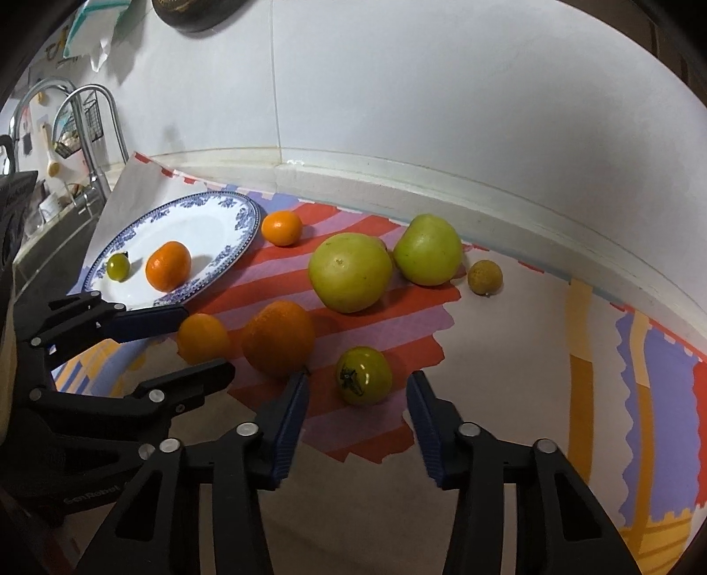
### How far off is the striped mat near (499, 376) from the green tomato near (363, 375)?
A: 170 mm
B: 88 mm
B: 88 mm

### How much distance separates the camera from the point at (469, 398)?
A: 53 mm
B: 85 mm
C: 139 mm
C: 139 mm

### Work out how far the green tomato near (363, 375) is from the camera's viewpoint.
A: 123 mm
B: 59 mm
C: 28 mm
A: 123 mm

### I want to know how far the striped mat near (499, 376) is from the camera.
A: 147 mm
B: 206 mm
A: 147 mm

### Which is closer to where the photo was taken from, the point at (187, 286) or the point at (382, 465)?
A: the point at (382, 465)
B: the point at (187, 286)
A: the point at (382, 465)

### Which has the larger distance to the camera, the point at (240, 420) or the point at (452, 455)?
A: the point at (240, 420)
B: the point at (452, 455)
A: the point at (240, 420)

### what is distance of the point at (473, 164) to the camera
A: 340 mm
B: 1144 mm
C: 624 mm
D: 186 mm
D: 186 mm

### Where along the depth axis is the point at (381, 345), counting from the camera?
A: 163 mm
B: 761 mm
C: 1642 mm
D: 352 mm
A: 163 mm

